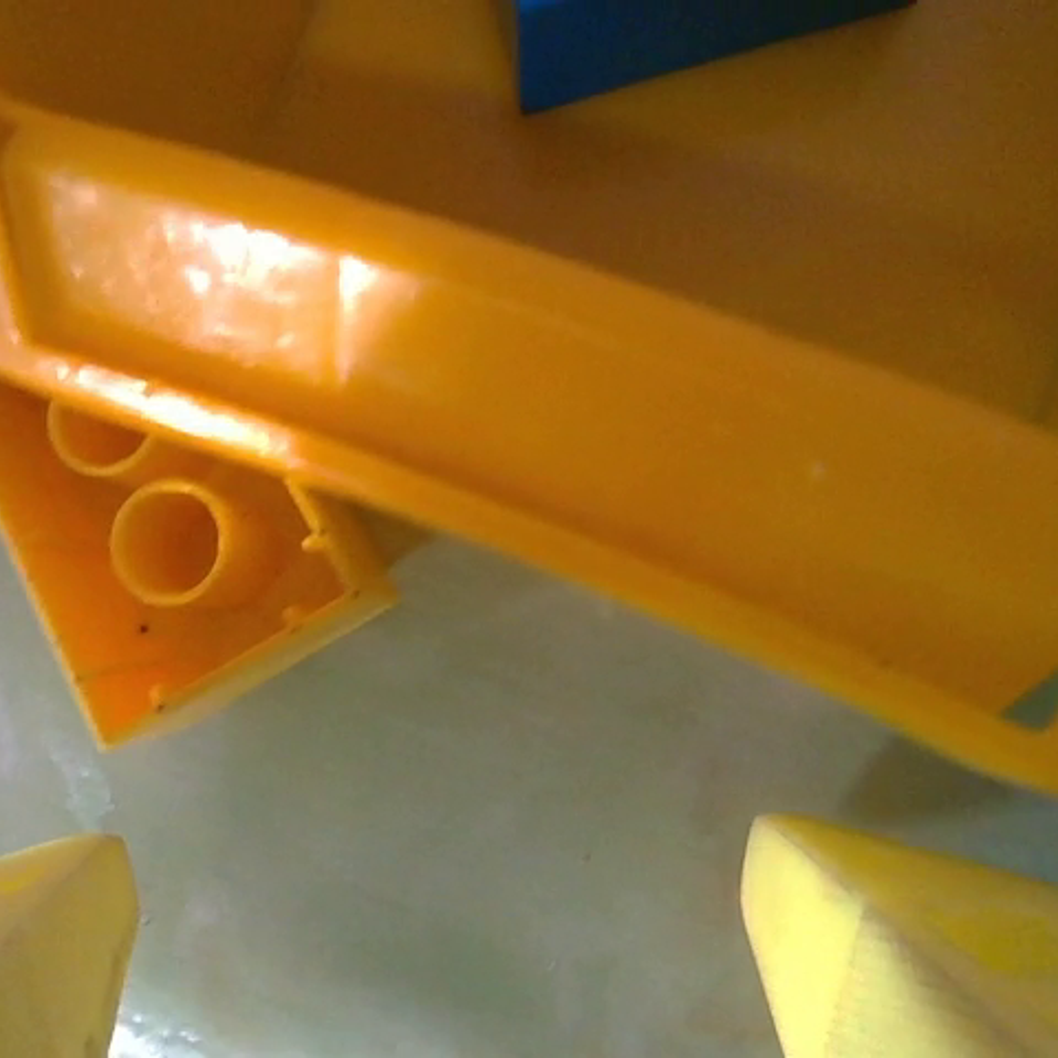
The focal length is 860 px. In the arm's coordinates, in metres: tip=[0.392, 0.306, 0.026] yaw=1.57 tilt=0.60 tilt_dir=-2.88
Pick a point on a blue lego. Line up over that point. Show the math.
Blue lego: pixel (578, 49)
Where the gripper would land: (451, 846)
Error right in the image ≈ 0.019 m
Error up in the image ≈ 0.091 m
Image right, in the arm's axes = (cos(yaw), sin(yaw)) = (cos(1.57), sin(1.57)) = (0.001, 1.000)
Image up, in the arm's axes = (-sin(yaw), cos(yaw)) = (-1.000, 0.001)
Move = error right × image right + error up × image up = 0.019 × (0.001, 1.000) + 0.091 × (-1.000, 0.001) = (-0.091, 0.019) m
Target = tip + move = (0.392, 0.306) + (-0.091, 0.019) = (0.301, 0.325) m
Distance to move = √((-0.091)² + 0.019²) = 0.093 m
Lined up before moving (within 0.02 m)? 0.093 ≥ 0.02, so no
